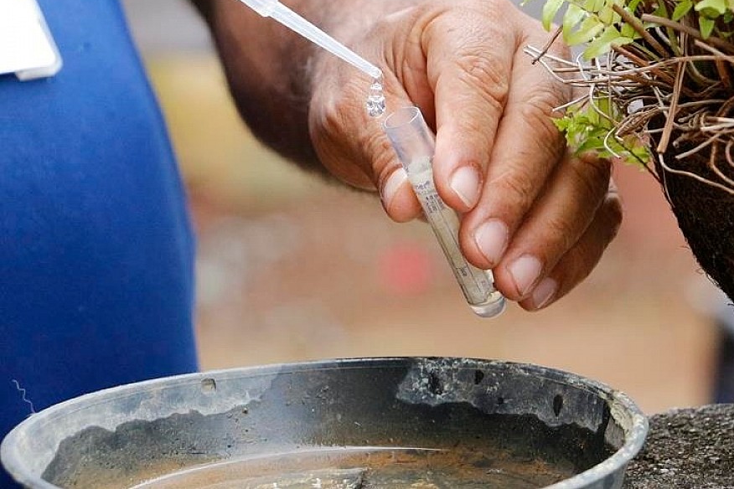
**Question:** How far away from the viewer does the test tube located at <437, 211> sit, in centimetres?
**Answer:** Approx. 51.5 centimetres.

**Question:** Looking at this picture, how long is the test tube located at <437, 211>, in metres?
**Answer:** Approx. 0.072 metres.

